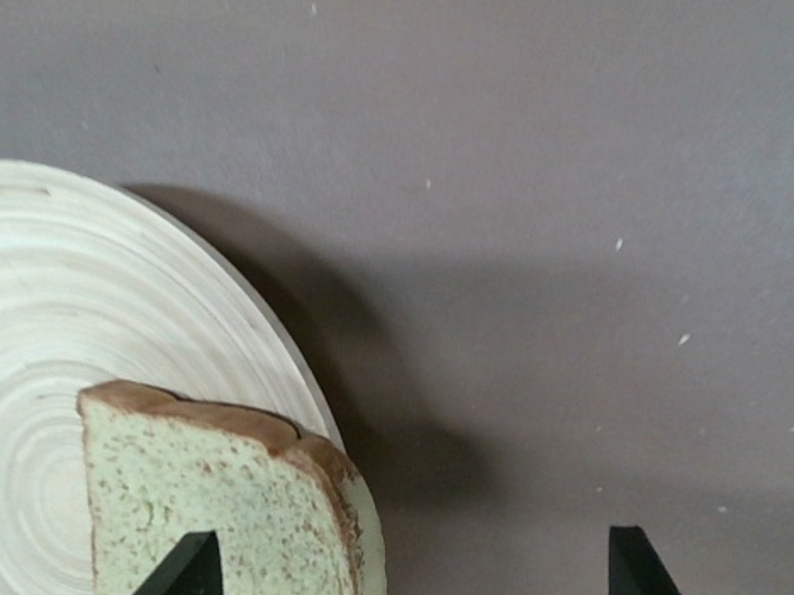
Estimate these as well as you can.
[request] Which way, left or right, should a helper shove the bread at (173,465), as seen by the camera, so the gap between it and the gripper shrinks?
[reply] Right.
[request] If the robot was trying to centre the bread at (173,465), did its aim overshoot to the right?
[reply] Yes.
